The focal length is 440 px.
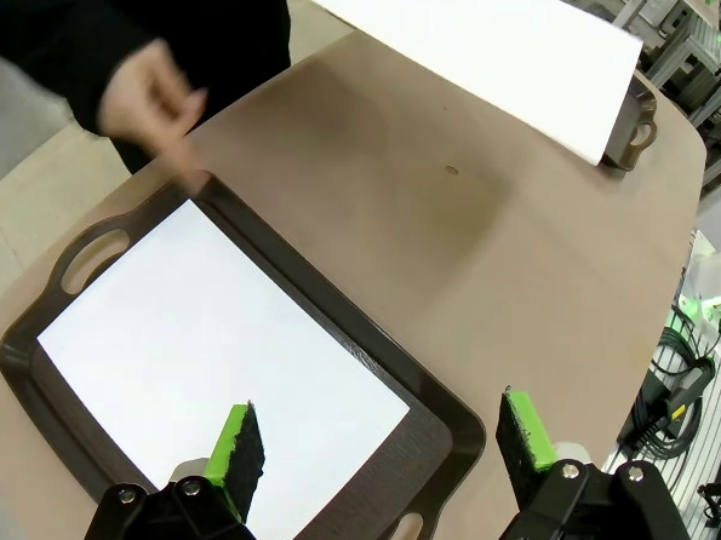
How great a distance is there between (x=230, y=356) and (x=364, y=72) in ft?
1.290

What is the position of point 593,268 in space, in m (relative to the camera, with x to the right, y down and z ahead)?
(0.292, -0.003, 0.498)

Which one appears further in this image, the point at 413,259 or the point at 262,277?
the point at 413,259

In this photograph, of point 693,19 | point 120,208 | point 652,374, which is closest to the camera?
point 120,208

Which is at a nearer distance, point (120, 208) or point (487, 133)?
point (120, 208)

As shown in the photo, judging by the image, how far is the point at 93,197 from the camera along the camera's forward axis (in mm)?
1299

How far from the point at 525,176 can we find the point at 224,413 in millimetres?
444

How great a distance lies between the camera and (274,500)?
0.332 meters

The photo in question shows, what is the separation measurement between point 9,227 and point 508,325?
5.281 ft

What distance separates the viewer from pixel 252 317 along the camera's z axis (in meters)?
0.387

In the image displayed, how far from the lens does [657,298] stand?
50.8cm

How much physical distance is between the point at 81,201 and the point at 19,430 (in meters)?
1.237

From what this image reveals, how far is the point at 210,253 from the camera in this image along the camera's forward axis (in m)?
0.400

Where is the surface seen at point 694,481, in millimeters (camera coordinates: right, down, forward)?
(629, 394, 577)

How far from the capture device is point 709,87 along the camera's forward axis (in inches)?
67.90

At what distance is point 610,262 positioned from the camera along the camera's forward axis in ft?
1.666

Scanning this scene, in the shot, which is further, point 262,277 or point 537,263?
point 537,263

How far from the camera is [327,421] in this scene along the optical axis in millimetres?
368

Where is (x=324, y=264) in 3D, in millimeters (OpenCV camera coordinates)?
(-35, -5, 426)

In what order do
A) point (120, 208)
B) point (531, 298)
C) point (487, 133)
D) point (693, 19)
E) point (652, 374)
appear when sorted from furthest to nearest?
1. point (693, 19)
2. point (652, 374)
3. point (487, 133)
4. point (531, 298)
5. point (120, 208)

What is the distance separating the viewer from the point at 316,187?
45.7 cm

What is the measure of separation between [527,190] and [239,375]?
40.0 centimetres

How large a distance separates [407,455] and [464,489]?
0.070 m
